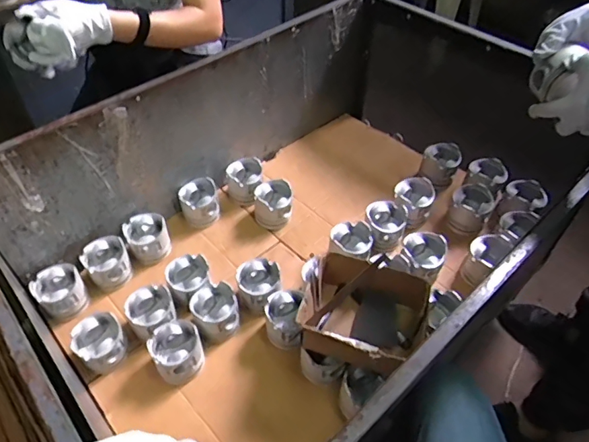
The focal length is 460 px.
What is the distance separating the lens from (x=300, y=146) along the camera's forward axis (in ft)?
4.294

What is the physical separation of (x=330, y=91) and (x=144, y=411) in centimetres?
93.7

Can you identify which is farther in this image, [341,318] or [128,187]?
[128,187]

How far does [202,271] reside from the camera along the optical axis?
0.995 meters

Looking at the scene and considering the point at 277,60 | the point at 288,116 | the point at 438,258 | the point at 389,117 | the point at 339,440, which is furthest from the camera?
the point at 389,117

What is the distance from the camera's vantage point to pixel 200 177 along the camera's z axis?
3.688 ft

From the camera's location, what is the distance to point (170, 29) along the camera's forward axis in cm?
89.0

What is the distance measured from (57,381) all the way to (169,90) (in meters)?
0.617

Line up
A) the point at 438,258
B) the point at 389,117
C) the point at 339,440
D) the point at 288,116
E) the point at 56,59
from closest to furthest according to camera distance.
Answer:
the point at 339,440 < the point at 56,59 < the point at 438,258 < the point at 288,116 < the point at 389,117

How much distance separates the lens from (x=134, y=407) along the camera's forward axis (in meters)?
0.852

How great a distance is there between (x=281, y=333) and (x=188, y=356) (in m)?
0.175

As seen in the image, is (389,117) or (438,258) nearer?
(438,258)

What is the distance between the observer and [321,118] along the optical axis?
134.7cm

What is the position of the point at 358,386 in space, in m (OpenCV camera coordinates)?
(0.110, 0.288, 0.826)

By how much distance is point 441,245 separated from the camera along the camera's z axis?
1006mm

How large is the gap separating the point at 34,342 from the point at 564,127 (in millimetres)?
795

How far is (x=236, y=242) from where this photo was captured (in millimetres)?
1117

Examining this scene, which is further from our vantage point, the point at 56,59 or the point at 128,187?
the point at 128,187

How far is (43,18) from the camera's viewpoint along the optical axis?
2.488 feet

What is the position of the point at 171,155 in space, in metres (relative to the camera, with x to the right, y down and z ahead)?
(-0.283, -0.151, 1.044)

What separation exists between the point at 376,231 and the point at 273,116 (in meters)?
0.407

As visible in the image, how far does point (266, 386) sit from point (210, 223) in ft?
1.402

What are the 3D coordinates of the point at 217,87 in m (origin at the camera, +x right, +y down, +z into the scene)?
(-0.173, -0.299, 1.022)
